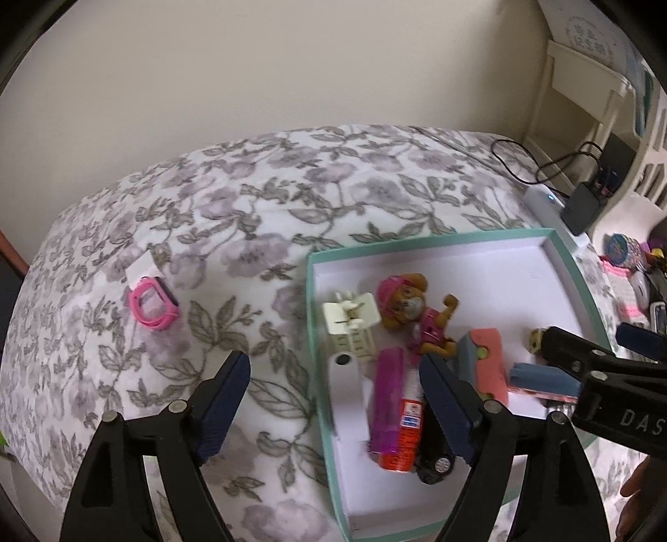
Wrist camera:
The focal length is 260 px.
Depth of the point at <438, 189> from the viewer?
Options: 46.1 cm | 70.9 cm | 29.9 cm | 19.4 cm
29.9 cm
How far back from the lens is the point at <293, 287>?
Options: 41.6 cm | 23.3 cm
23.3 cm
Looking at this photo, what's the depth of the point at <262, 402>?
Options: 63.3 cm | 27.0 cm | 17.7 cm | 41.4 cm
17.7 cm
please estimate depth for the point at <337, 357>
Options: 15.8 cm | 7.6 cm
15.8 cm
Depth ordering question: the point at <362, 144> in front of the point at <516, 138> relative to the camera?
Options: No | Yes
Yes
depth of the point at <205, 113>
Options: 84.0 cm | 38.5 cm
38.5 cm
